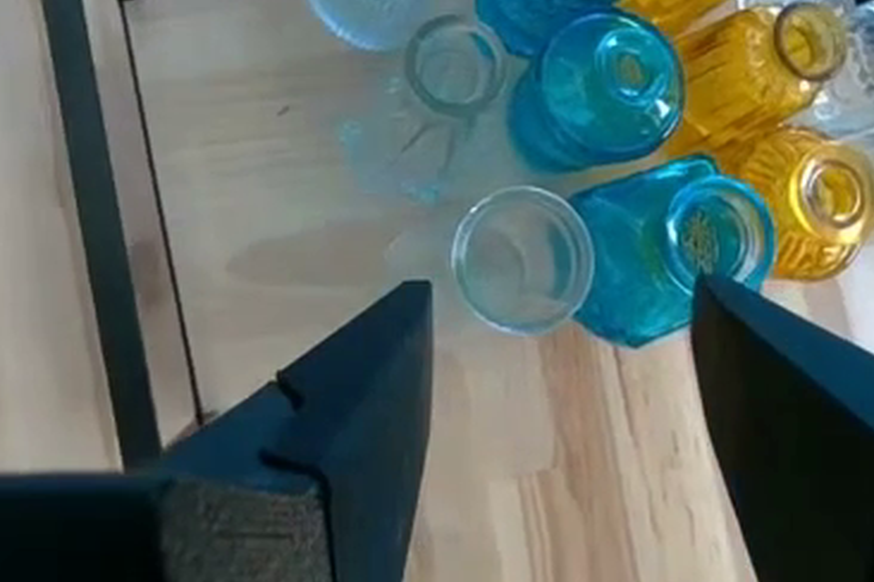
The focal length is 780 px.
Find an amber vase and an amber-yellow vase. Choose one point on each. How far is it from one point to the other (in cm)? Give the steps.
Amber vase: pixel (760, 58), depth ≈ 33.5 cm
Amber-yellow vase: pixel (815, 177), depth ≈ 33.3 cm
Difference across the image ≈ 5.7 cm
Depth difference = 33.5 − 33.3 = 0.2 cm
Total distance = √(difference across the image² + depth difference²) = √(5.7² + 0.2²) = 5.7 cm
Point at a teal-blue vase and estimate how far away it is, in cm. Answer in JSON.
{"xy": [676, 218], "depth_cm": 28.1}
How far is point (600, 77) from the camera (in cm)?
31.8
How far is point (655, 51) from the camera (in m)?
0.324
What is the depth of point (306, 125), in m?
0.378
